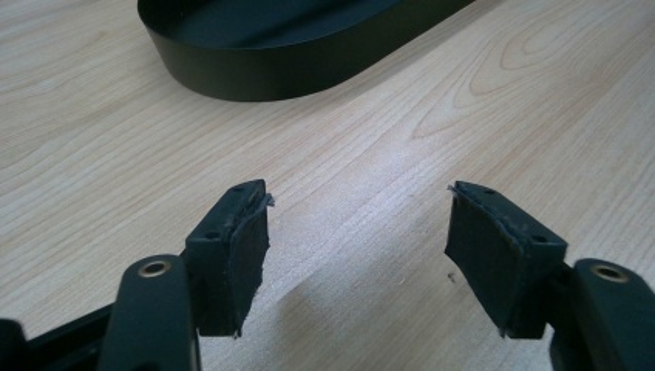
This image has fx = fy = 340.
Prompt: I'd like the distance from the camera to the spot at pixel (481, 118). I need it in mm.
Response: about 162 millimeters

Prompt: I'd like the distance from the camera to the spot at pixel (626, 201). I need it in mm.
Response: about 130 millimeters

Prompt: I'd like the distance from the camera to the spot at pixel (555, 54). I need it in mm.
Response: about 187 millimeters

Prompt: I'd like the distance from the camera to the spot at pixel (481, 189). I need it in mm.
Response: about 90 millimeters

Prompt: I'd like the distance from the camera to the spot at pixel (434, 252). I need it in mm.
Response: about 123 millimeters

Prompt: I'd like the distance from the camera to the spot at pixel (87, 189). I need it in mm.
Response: about 151 millimeters

